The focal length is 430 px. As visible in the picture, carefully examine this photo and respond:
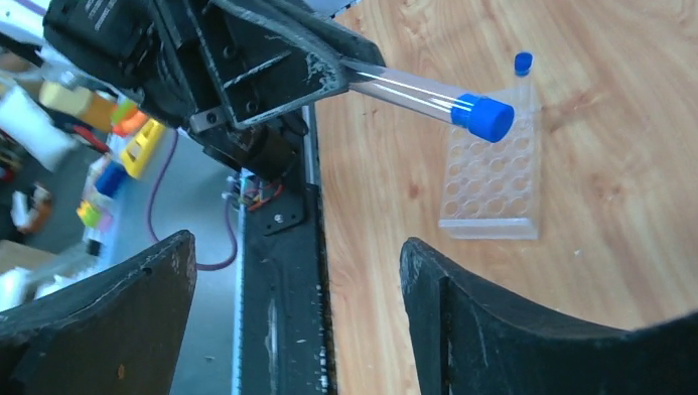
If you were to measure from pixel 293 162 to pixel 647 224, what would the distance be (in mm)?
377

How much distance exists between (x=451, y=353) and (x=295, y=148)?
1.623 feet

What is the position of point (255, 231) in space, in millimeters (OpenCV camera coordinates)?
(-125, 45, 567)

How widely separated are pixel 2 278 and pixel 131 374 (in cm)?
108.7

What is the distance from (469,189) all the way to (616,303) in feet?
0.453

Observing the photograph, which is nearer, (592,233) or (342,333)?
(592,233)

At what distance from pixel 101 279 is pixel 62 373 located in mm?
31

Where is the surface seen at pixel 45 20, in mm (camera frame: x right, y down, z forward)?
(-191, -111, 253)

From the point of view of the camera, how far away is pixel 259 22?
0.619ft

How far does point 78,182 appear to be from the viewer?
3079 millimetres

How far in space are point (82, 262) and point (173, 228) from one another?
0.274 meters

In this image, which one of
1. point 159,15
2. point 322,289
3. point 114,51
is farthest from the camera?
point 322,289

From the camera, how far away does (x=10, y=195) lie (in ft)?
12.713

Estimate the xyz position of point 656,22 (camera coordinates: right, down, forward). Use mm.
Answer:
(266, -152, 391)

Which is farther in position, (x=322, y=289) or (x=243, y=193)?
(x=243, y=193)

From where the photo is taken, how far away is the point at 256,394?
1.532 ft

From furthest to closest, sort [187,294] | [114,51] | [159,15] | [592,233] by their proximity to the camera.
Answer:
1. [592,233]
2. [114,51]
3. [159,15]
4. [187,294]

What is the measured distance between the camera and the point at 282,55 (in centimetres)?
19.4

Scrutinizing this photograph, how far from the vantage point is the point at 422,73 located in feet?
1.705

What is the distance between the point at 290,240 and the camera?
1.732 ft

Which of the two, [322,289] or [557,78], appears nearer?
[557,78]

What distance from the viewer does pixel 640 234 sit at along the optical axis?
33.7 centimetres

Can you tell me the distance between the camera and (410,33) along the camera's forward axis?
1.831 feet
